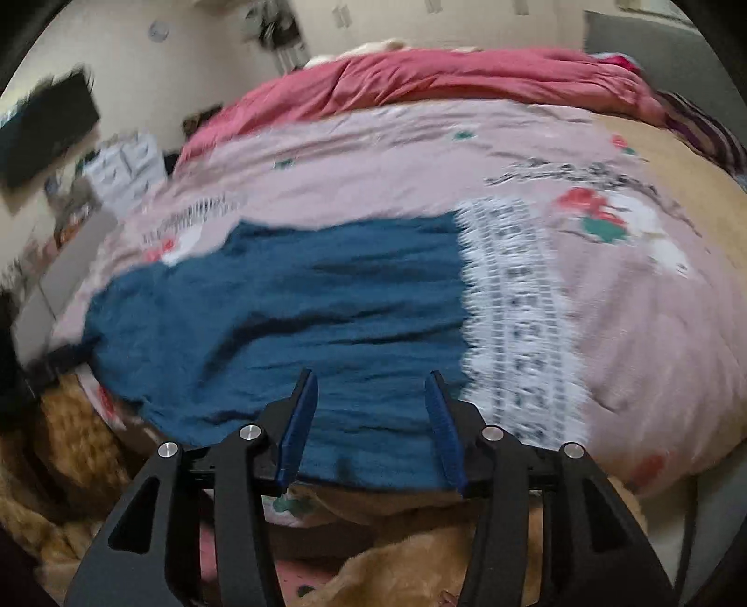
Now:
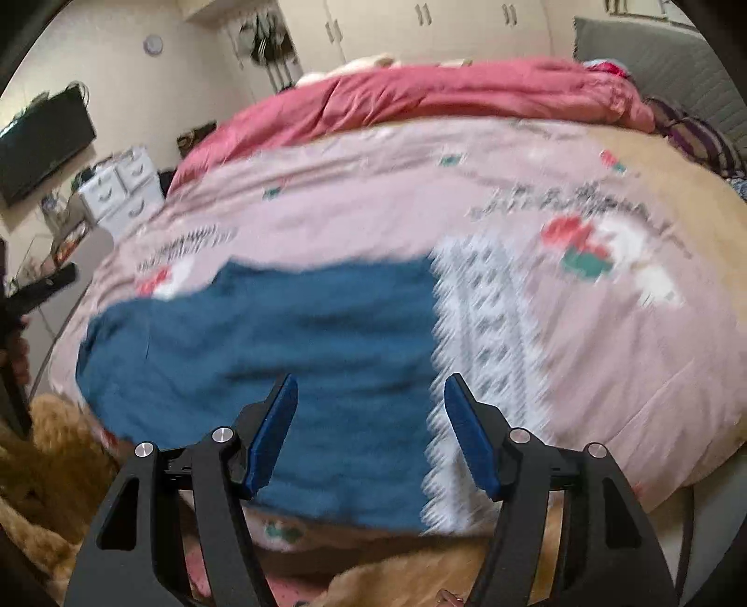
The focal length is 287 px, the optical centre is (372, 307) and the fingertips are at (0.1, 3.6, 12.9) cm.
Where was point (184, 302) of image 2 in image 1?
[194, 265]
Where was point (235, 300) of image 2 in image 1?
[247, 260]
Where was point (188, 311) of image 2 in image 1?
[198, 273]
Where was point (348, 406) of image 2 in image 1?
[368, 353]
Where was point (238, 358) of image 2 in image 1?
[251, 314]
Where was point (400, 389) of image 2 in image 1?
[423, 336]
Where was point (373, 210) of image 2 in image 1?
[387, 178]
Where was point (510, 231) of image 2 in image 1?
[528, 195]
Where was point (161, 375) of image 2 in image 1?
[170, 337]
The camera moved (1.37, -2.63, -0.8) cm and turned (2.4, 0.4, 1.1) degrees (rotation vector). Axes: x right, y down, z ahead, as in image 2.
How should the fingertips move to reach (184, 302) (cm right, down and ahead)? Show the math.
Same point in image 1: (194, 265)
Lens distortion: too large to triangulate
Depth: about 27.6 cm
Right of the camera: about -21.4 cm
Down from the camera: about -0.6 cm
Offset = (right, down, depth) - fingertips = (-21.4, -0.6, 27.6) - (0.1, 3.6, 12.9) = (-21.5, -4.2, 14.7) cm
Between the fingers? no
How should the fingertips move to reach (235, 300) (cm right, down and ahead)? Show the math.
Same point in image 1: (247, 260)
Lens distortion: too large to triangulate
Depth: about 25.2 cm
Right of the camera: about -13.1 cm
Down from the camera: about -0.6 cm
Offset = (right, down, depth) - fingertips = (-13.1, -0.6, 25.2) - (0.1, 3.6, 12.9) = (-13.2, -4.2, 12.3) cm
Between the fingers? no
